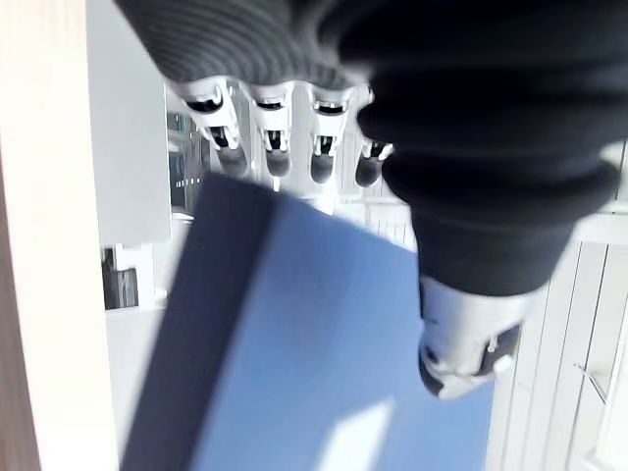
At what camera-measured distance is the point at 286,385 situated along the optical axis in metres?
0.10

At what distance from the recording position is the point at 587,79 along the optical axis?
0.04 metres

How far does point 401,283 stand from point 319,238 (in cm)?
5.3

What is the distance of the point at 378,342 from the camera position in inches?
5.14

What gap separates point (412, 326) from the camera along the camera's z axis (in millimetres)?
145

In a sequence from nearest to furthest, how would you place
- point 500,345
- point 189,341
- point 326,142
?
point 500,345, point 189,341, point 326,142

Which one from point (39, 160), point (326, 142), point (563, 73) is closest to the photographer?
point (563, 73)

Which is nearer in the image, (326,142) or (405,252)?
(405,252)

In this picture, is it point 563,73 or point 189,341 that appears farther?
point 189,341

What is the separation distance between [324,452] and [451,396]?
5.5cm

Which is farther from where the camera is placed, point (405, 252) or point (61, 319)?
point (61, 319)

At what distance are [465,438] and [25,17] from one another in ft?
1.33

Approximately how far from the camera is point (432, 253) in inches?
2.49

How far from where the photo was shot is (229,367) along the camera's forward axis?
89 mm

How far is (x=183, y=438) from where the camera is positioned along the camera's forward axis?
92 millimetres

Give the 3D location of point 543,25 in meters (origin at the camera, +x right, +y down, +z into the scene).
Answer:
(0.026, -0.025, 0.034)

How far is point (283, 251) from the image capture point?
9.3cm

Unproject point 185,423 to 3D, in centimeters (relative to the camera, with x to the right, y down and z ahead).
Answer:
(-4.2, 5.6, 9.2)

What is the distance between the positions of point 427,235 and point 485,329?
28 millimetres

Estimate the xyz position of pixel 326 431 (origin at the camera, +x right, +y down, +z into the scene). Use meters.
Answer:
(0.002, 0.074, 0.117)

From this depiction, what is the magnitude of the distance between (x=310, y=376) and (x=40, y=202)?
224mm

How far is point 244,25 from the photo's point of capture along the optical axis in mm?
53

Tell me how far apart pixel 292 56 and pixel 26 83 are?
23.5 cm
